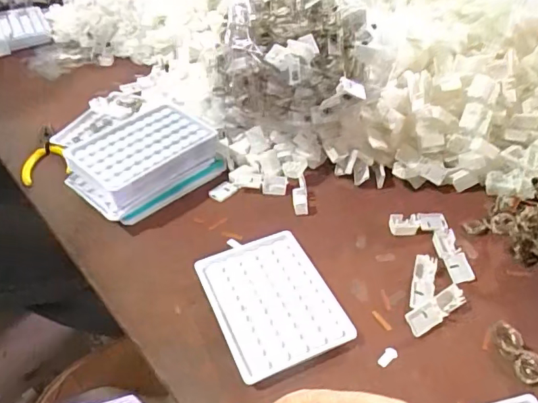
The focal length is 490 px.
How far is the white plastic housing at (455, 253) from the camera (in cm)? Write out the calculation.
Endpoints: (438, 229), (465, 282)
True size ~ 5.4 cm
Apparent size = sqrt((465 - 438)**2 + (282 - 229)**2) = 59 px
Depth = focal length * true size / apparent size = 490 * 5.4 / 59 = 44.8 cm
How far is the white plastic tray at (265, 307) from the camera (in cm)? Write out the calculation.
Endpoints: (249, 242), (302, 362)
True size ~ 11.2 cm
Apparent size = sqrt((302 - 249)**2 + (362 - 242)**2) = 131 px
Depth = focal length * true size / apparent size = 490 * 11.2 / 131 = 41.9 cm
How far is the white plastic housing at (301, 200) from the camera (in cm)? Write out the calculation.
Endpoints: (298, 187), (301, 215)
True size ~ 2.9 cm
Apparent size = sqrt((301 - 298)**2 + (215 - 187)**2) = 28 px
Depth = focal length * true size / apparent size = 490 * 2.9 / 28 = 50.8 cm
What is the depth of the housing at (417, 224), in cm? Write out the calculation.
Endpoints: (388, 224), (447, 223)
True size ~ 5.8 cm
Apparent size = sqrt((447 - 388)**2 + (224 - 223)**2) = 59 px
Depth = focal length * true size / apparent size = 490 * 5.8 / 59 = 48.2 cm
